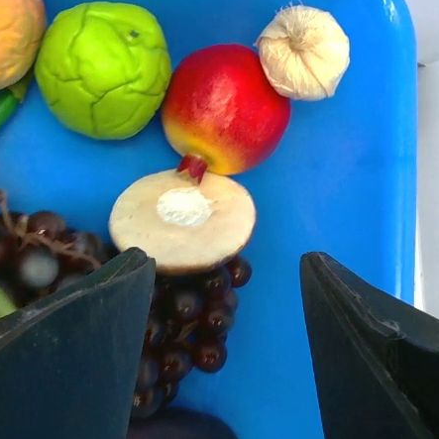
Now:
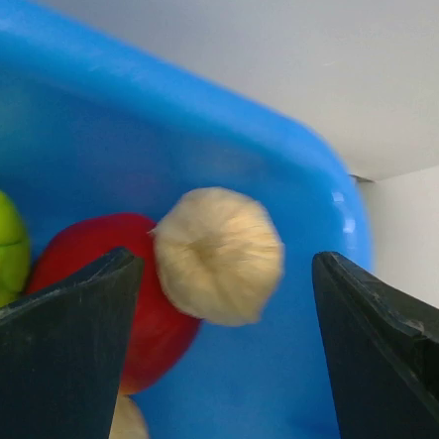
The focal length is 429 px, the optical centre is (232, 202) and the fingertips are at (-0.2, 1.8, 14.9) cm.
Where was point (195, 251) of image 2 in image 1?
[288, 43]
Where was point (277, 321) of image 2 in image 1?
[347, 98]
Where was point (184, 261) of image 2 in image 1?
[281, 51]
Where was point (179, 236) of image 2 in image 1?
[277, 34]
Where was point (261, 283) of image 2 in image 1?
[335, 61]
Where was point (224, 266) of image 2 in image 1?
[309, 48]
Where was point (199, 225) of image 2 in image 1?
[290, 24]
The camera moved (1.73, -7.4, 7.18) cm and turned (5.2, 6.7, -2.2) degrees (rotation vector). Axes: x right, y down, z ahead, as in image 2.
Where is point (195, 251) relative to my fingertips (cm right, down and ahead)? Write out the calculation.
Match in image 1: (288, 43)
Lens distortion: small
Corrected for the turn = (288, 43) rotated by (-5.2, -6.7, 2.2) degrees = (242, 88)
Shift in y = 88 - 251 = -163 px
Pixels from centre = 88 - 202 = -114 px
Depth = (focal length * move down - pixels from centre * move ahead) / shift = (429 * (-7.4) - (-114) * 7.18) / (-163) = (-3174.6 - (-818.52)) / (-163) = -2356.08 / (-163) = 14.5 cm
Right of the camera = (x - centre x) * depth / focal length = (195 - 232) * 14.5 / 429 = -1.3 cm
Down from the camera = (y - centre y) * depth / focal length = (251 - 202) * 14.5 / 429 = 1.7 cm
From the fingertips = (right, down, depth) - fingertips = (-1.3, 1.7, 14.5) - (-0.2, 1.8, 14.9) = (-1.1, -0.1, -0.4) cm
If I closed now, would that point be between the fingertips? yes
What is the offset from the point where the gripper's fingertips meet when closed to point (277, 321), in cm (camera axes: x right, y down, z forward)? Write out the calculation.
Match in image 1: (347, 98)
Lens distortion: small
Corrected for the turn = (347, 98) rotated by (-5.2, -6.7, 2.2) degrees = (296, 144)
Shift in y = 144 - 321 = -177 px
Pixels from centre = 144 - 202 = -58 px
Depth = (focal length * move down - pixels from centre * move ahead) / shift = (429 * (-7.4) - (-58) * 7.18) / (-177) = (-3174.6 - (-416.44)) / (-177) = -2758.16 / (-177) = 15.6 cm
Right of the camera = (x - centre x) * depth / focal length = (277 - 232) * 15.6 / 429 = 1.6 cm
Down from the camera = (y - centre y) * depth / focal length = (321 - 202) * 15.6 / 429 = 4.3 cm
From the fingertips = (right, down, depth) - fingertips = (1.6, 4.3, 15.6) - (-0.2, 1.8, 14.9) = (1.8, 2.5, 0.7) cm
If I closed now, would that point be between the fingertips? no
